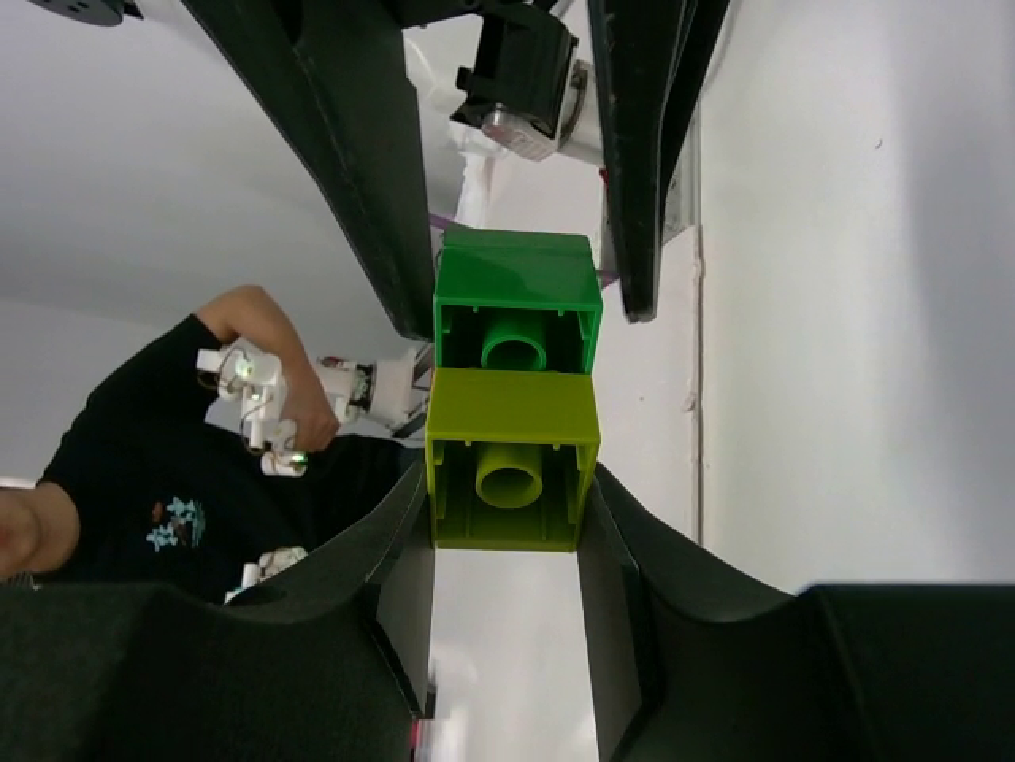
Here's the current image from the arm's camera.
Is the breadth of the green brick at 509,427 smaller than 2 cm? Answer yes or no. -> no
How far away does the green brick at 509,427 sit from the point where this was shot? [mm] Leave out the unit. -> 112
